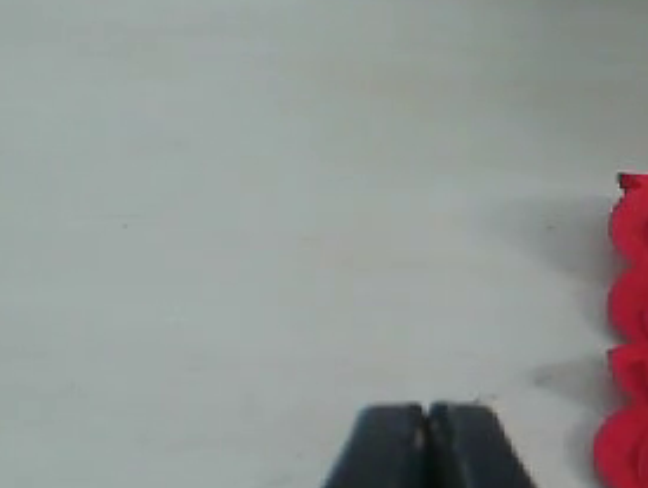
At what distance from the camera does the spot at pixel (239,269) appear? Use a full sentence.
The distance from the camera to the spot at pixel (239,269) is 43.9 cm.
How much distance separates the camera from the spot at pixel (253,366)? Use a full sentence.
The distance between the camera and the spot at pixel (253,366) comes out to 39.5 cm.
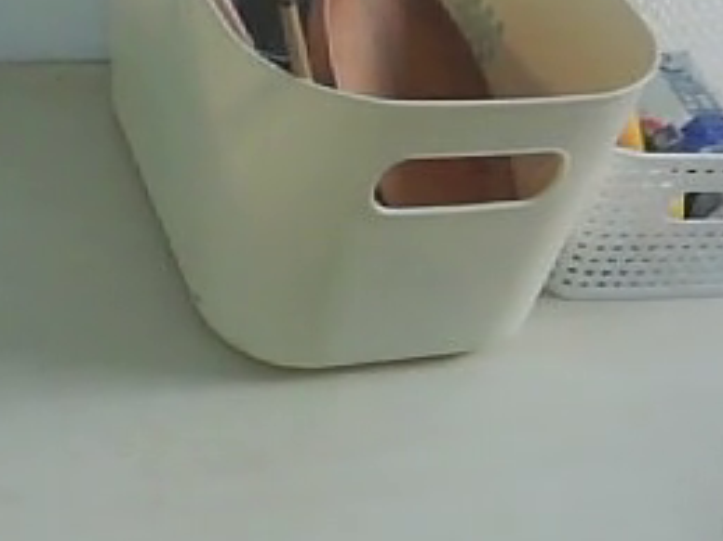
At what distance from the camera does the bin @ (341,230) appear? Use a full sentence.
The distance from the camera to the bin @ (341,230) is 51.0 cm.
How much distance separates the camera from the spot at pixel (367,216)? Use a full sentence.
The distance between the camera and the spot at pixel (367,216) comes out to 50.7 cm.
